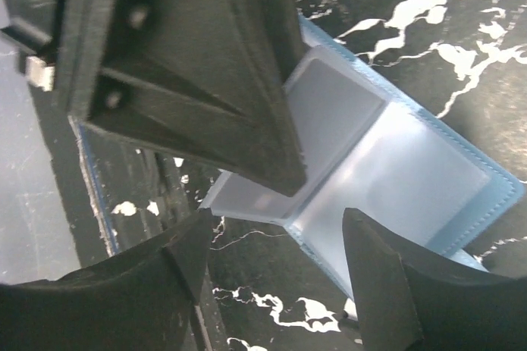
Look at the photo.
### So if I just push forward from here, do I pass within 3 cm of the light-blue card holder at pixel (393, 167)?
No

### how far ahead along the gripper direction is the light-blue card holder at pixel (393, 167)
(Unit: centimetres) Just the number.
2.1

